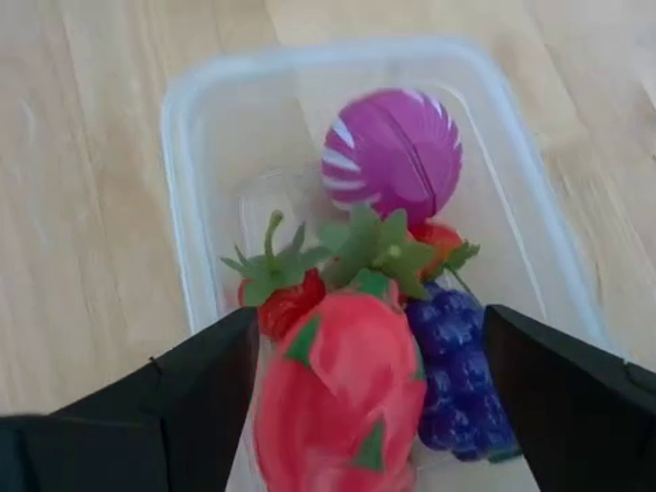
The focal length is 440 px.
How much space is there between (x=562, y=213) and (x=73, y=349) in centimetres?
21.9

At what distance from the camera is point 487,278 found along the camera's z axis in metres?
0.20

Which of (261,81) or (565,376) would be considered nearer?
(565,376)

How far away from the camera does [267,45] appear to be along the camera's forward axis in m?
0.21

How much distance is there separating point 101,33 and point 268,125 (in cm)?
8.8

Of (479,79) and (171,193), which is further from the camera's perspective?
(479,79)

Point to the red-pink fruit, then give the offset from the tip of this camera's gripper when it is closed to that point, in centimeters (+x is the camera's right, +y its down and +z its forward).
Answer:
(339, 390), offset (-0.7, 1.7, 0.3)

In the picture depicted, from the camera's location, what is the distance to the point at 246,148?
19.7 cm

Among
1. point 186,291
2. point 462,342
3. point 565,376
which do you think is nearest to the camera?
point 565,376

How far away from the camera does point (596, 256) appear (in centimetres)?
20.9

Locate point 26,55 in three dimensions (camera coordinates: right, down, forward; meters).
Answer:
(-0.133, -0.084, 0.194)

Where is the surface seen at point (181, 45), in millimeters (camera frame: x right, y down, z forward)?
(-69, -94, 207)

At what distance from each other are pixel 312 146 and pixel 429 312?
96 millimetres

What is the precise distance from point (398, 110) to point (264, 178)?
0.07 meters

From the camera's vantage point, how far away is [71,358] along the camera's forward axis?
0.16m

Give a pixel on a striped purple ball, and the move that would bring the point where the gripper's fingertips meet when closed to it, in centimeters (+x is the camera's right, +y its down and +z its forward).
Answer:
(392, 151), offset (1.2, -5.2, 4.3)

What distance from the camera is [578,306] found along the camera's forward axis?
0.20m

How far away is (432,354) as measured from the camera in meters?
0.14

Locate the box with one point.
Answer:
(192, 130)

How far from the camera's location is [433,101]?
0.16 metres
